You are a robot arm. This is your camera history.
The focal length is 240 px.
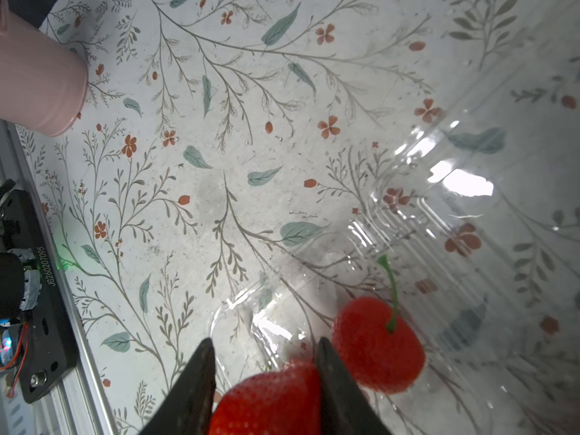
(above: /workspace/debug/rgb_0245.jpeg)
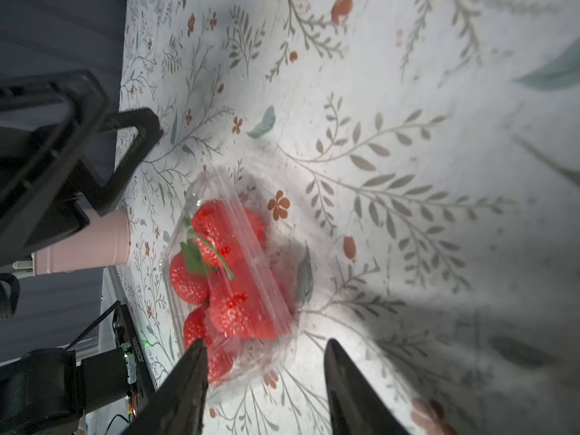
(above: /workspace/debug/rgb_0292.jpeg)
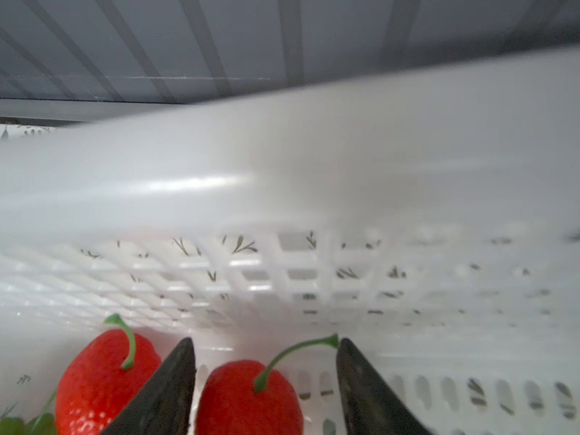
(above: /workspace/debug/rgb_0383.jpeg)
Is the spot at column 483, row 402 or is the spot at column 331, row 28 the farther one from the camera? the spot at column 331, row 28
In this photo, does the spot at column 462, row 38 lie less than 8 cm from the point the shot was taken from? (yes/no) no
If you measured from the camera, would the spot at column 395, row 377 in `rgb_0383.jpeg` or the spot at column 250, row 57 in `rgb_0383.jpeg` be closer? the spot at column 395, row 377 in `rgb_0383.jpeg`
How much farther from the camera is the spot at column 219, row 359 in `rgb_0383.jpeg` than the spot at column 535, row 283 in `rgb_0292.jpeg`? 3.9 cm
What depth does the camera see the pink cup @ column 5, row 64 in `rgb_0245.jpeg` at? ~17.7 cm
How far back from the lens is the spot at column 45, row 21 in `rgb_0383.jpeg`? ~14.4 cm
